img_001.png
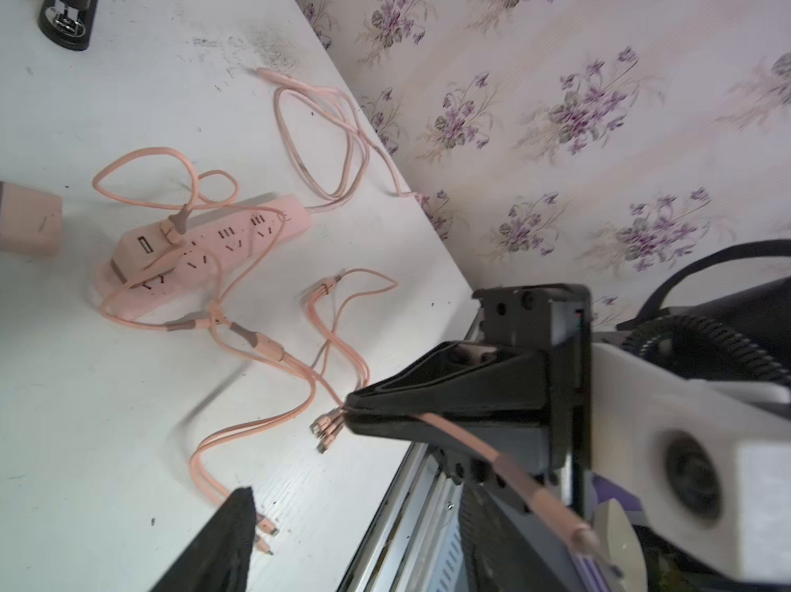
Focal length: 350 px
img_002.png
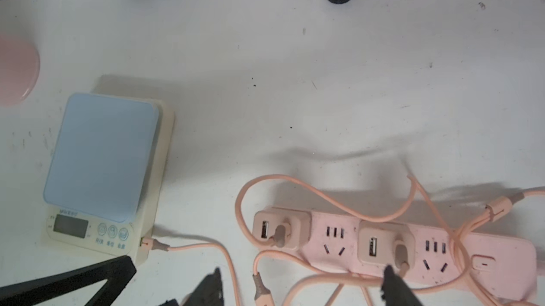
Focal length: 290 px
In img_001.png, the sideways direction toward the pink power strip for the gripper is left.
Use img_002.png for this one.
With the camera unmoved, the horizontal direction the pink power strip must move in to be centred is left.
